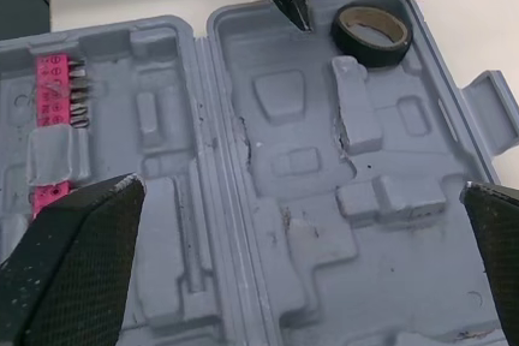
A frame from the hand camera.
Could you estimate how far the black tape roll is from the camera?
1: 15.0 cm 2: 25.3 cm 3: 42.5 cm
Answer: 2
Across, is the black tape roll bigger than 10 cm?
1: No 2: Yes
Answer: 1
